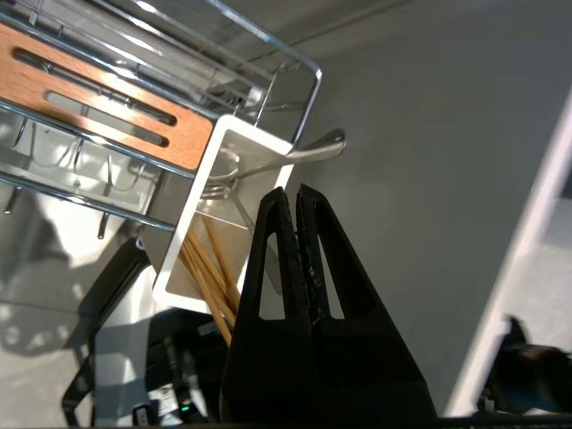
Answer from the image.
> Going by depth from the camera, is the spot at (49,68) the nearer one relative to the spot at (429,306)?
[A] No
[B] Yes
A
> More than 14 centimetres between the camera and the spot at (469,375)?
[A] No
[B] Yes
B
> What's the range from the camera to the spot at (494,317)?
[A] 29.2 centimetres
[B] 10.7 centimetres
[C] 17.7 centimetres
C
